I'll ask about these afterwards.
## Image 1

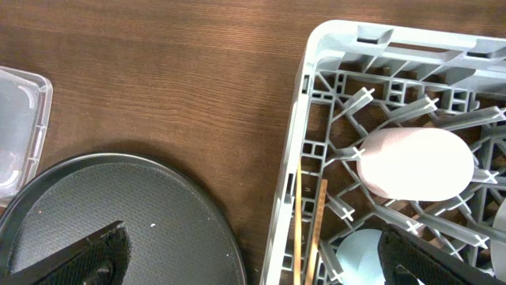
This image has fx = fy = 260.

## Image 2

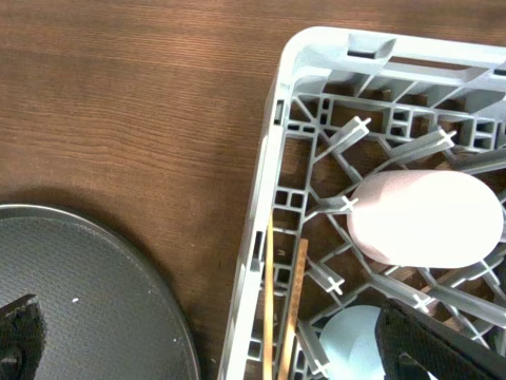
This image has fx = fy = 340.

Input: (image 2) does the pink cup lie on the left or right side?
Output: right
